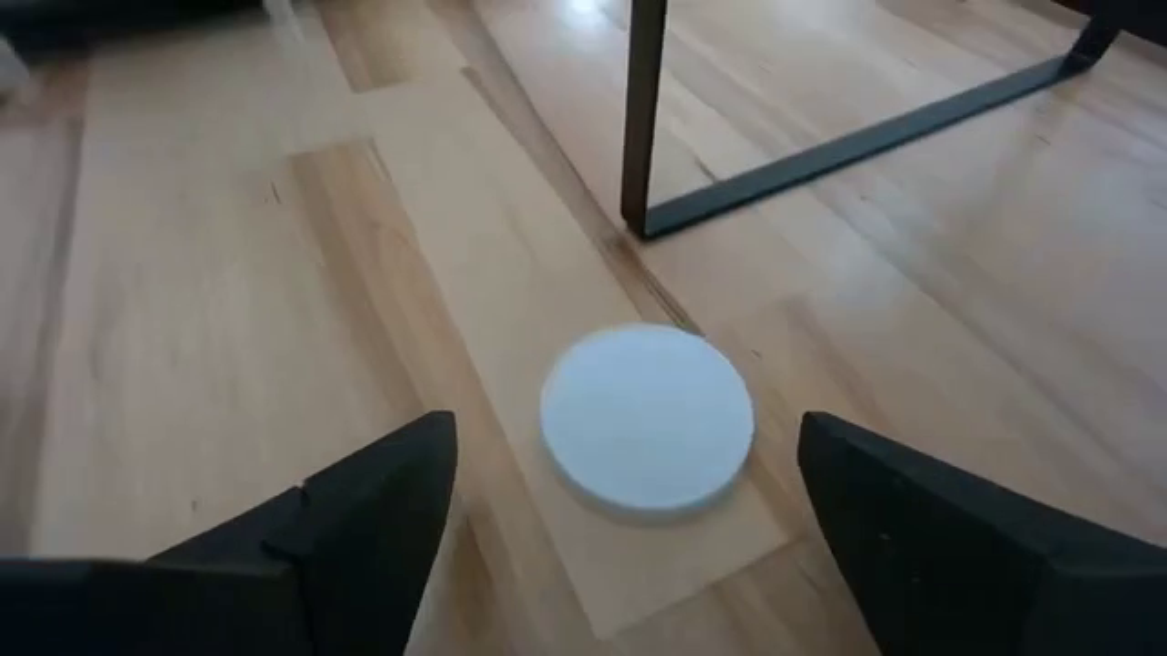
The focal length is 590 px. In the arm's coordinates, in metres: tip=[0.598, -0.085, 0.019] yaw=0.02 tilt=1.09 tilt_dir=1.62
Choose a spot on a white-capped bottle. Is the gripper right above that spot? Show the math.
White-capped bottle: at (650, 418)
Spot straight below the gripper: (635, 469)
Error right in the image ≈ 0.004 m
Error up in the image ≈ 0.011 m
Image right, in the arm's axes = (cos(yaw), sin(yaw)) = (cos(0.02), sin(0.02)) = (1.000, 0.020)
Image up, in the arm's axes = (-sin(yaw), cos(yaw)) = (-0.020, 1.000)
Move = error right · image right + error up · image up = 0.004 · (1.000, 0.020) + 0.011 · (-0.020, 1.000) = (0.004, 0.011) m
Target = tip + move = (0.598, -0.085) + (0.004, 0.011) = (0.602, -0.074) m
Length of the move = √(0.004² + 0.011²) = 0.012 m
Lined up (within 0.02 m)? 0.012 < 0.02, so yes
